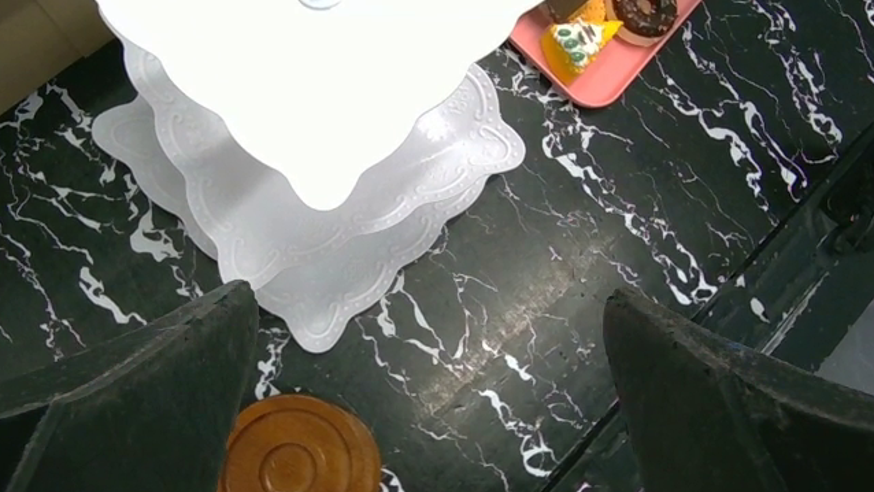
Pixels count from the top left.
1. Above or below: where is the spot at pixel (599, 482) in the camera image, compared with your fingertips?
below
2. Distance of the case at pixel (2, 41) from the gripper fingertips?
37.4 cm
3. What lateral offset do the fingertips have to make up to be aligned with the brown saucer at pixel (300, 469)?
9.6 cm left
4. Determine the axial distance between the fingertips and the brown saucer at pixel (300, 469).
5.3 cm
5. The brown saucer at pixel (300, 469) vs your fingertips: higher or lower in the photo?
lower
